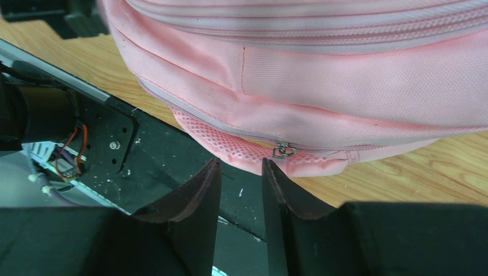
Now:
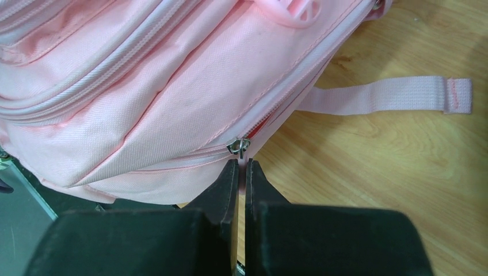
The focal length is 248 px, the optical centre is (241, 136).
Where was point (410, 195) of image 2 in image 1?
out of view
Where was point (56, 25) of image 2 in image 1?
out of view
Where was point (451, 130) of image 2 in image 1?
out of view
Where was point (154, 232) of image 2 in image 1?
on the gripper
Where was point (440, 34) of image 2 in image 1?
out of view
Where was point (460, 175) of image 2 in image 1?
out of view
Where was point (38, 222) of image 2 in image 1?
hidden
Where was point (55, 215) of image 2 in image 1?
hidden
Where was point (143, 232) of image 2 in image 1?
on the gripper
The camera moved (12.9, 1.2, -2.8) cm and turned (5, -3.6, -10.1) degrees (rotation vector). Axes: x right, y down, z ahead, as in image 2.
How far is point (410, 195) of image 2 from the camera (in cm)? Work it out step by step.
In image 1: out of view, so can't triangulate
Depth by eye ≈ 18.9 cm
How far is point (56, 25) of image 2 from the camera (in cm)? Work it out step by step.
In image 1: out of view, so can't triangulate
Depth by eye ≈ 10.9 cm
